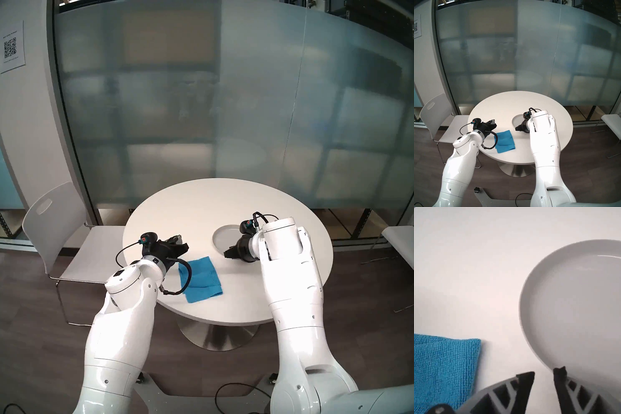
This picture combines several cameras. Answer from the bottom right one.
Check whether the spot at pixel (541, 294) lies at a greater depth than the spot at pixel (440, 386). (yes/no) yes
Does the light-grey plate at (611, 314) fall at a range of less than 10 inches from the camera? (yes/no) yes
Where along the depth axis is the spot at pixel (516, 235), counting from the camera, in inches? 11.4
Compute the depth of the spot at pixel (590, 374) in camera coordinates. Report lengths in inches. 6.2
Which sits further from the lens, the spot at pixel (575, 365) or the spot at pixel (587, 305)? spot at pixel (587, 305)
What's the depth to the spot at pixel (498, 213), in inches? 13.2
